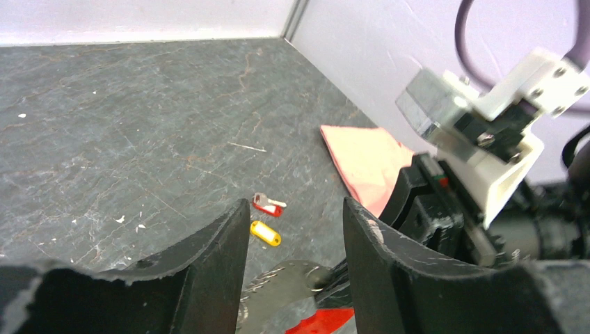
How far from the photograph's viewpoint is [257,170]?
0.503 meters

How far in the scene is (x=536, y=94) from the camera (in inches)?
4.38

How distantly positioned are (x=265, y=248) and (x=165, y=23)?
0.518 meters

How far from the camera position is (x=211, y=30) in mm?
708

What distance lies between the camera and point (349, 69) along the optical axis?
31.82 inches

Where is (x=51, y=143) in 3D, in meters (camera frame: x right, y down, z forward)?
(-0.324, -0.032, 0.387)

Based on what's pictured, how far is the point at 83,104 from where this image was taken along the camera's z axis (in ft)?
1.458

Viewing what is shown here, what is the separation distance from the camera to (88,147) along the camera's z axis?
1.328ft

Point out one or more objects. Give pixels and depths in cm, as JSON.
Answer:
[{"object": "strap", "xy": [328, 321], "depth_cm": 24.1}]

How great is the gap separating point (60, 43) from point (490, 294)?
670 mm

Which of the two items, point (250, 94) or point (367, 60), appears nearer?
point (250, 94)

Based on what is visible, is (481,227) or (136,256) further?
(136,256)

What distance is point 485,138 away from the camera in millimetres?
124

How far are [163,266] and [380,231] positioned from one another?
6.7 cm

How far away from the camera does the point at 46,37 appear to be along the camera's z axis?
49.5 centimetres

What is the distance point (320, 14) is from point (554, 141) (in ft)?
2.026

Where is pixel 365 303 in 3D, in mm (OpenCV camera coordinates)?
(23, 48, 107)

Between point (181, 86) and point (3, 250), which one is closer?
point (3, 250)
